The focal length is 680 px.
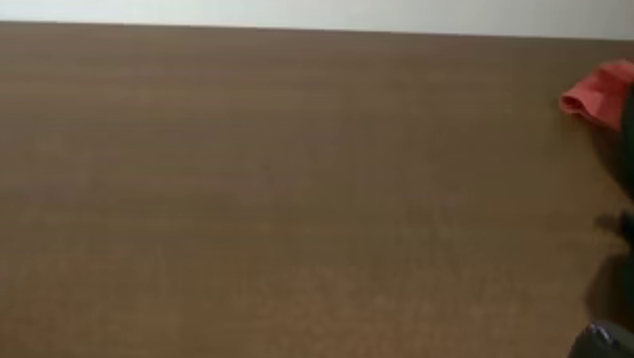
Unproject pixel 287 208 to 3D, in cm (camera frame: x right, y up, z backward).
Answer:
(-1.8, -1.6, -39.8)

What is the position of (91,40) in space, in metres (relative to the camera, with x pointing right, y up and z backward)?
(-0.196, 0.119, -0.564)

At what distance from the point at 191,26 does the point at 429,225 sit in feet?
1.048

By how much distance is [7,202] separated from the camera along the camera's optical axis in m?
0.378

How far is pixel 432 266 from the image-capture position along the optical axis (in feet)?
1.211

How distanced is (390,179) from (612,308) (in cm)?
13.9

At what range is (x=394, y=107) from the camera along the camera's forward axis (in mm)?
506

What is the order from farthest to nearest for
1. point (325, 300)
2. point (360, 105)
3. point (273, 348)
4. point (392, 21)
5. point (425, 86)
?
point (392, 21) → point (425, 86) → point (360, 105) → point (325, 300) → point (273, 348)

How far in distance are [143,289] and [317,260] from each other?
0.090 m

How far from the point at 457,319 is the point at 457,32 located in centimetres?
36.2

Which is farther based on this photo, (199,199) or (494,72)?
(494,72)

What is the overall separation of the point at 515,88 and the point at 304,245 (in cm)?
26.2

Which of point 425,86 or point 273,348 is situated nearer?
point 273,348

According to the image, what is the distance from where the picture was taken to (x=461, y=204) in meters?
0.417

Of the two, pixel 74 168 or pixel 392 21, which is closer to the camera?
pixel 74 168

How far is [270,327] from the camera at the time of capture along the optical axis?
1.063 ft

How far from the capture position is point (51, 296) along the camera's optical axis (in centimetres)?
32.5

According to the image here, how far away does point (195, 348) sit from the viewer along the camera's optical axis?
309 millimetres

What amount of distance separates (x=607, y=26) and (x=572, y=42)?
41 millimetres

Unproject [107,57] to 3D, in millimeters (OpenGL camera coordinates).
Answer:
(-173, 100, -539)

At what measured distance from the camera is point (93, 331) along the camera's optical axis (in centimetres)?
31.0

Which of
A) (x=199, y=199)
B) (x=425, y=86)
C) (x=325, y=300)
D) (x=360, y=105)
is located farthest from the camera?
(x=425, y=86)

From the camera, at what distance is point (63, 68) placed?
1.705 feet
